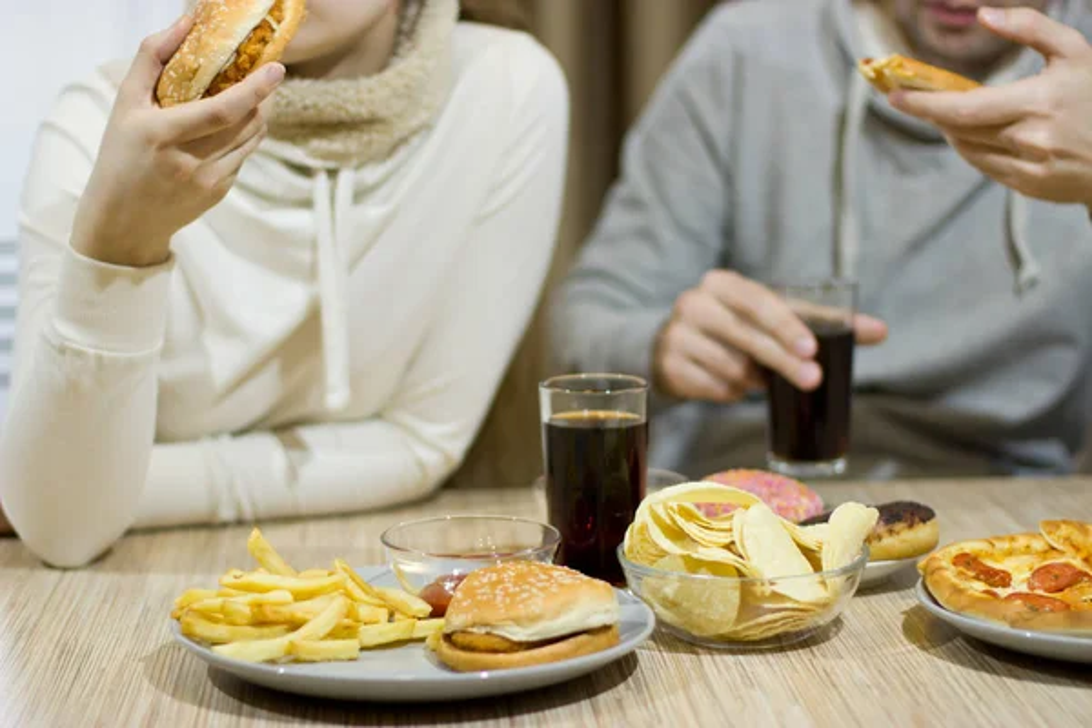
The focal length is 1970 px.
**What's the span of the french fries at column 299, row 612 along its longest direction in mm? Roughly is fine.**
149

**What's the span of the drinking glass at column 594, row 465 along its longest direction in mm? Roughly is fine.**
130

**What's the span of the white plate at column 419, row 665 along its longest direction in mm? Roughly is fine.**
252

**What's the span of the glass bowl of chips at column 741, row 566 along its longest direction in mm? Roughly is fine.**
141

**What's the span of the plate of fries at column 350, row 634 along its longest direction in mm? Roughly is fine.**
258

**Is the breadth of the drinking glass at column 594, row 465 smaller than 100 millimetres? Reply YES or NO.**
YES

